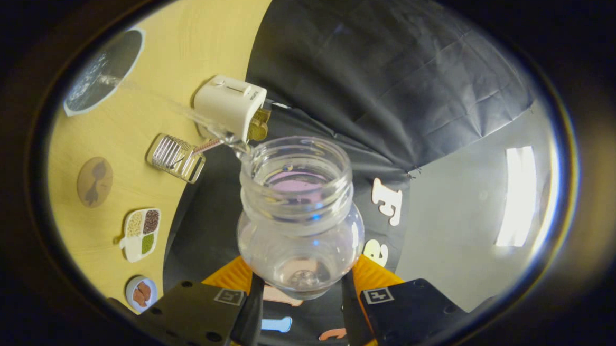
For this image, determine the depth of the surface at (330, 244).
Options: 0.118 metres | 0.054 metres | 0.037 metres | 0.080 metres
0.080 metres
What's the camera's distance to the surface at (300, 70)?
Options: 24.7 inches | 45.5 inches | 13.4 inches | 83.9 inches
24.7 inches
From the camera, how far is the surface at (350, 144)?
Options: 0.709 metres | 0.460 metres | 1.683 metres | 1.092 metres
1.092 metres
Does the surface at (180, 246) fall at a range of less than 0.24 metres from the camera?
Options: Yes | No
No
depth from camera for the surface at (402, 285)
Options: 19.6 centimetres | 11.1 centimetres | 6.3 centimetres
6.3 centimetres
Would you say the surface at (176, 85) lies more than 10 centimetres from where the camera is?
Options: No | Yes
Yes
